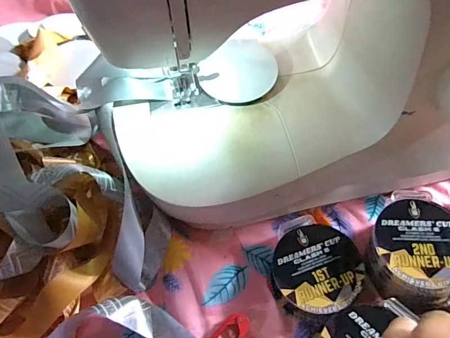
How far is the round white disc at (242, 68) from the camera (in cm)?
35.3
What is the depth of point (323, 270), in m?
0.318
